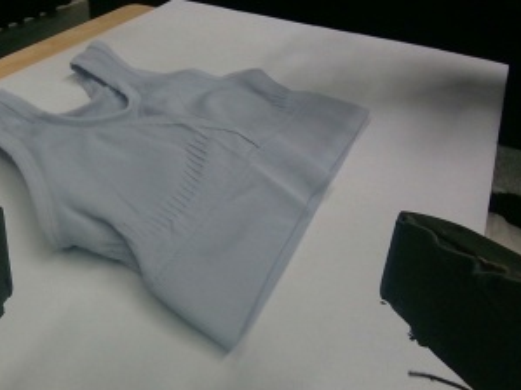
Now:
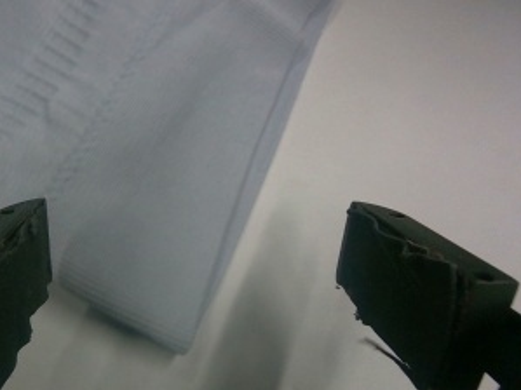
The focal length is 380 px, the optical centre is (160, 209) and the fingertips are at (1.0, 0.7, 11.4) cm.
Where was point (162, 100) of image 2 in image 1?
[228, 228]
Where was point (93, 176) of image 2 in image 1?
[191, 258]
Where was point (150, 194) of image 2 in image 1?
[218, 271]
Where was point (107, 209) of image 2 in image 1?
[196, 274]
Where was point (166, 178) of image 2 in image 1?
[227, 265]
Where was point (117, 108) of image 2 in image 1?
[205, 229]
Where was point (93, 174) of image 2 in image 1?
[191, 257]
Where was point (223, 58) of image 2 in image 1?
[261, 211]
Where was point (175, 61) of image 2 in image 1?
[235, 210]
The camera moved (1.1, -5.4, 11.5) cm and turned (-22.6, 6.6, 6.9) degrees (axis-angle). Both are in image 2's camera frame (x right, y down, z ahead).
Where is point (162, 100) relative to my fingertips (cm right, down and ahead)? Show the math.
In image 1: (228, 228)
Lens distortion: small
With the camera's turn undone = (228, 228) rotated by (22.6, -6.6, -6.9) degrees = (178, 67)
Shift in y = 67 - 100 = -33 px
Pixels from centre = 67 - 209 = -142 px
Depth = (focal length * move down - pixels from centre * move ahead) / shift = (380 * (-5.4) - (-142) * 11.5) / (-33) = (-2052 - (-1633)) / (-33) = -419 / (-33) = 12.7 cm
Right of the camera = (x - centre x) * depth / focal length = (162 - 160) * 12.7 / 380 = 0.1 cm
Down from the camera = (y - centre y) * depth / focal length = (100 - 209) * 12.7 / 380 = -3.6 cm
Offset = (right, down, depth) - fingertips = (0.1, -3.6, 12.7) - (1.0, 0.7, 11.4) = (-0.9, -4.3, 1.3) cm
Between the fingers? no
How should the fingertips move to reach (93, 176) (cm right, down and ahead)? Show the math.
In image 1: (191, 258)
Lens distortion: small
With the camera's turn undone = (191, 258) rotated by (22.6, -6.6, -6.9) degrees = (143, 104)
Shift in y = 104 - 176 = -72 px
Pixels from centre = 104 - 209 = -105 px
Depth = (focal length * move down - pixels from centre * move ahead) / shift = (380 * (-5.4) - (-105) * 11.5) / (-72) = (-2052 - (-1207.5)) / (-72) = -844.5 / (-72) = 11.7 cm
Right of the camera = (x - centre x) * depth / focal length = (93 - 160) * 11.7 / 380 = -2.1 cm
Down from the camera = (y - centre y) * depth / focal length = (176 - 209) * 11.7 / 380 = -1.0 cm
Offset = (right, down, depth) - fingertips = (-2.1, -1.0, 11.7) - (1.0, 0.7, 11.4) = (-3.1, -1.7, 0.3) cm
Between the fingers? maybe
